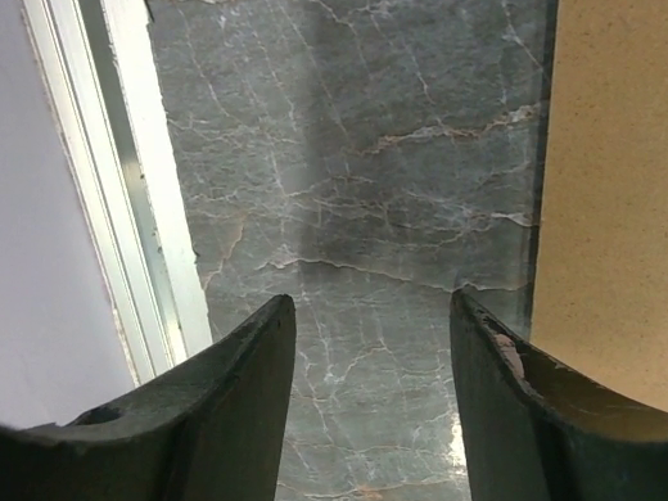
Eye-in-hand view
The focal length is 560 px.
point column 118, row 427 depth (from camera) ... 7 cm
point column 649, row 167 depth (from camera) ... 11 cm
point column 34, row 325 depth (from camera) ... 23 cm
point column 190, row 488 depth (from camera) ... 7 cm
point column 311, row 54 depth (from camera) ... 13 cm
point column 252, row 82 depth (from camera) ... 14 cm
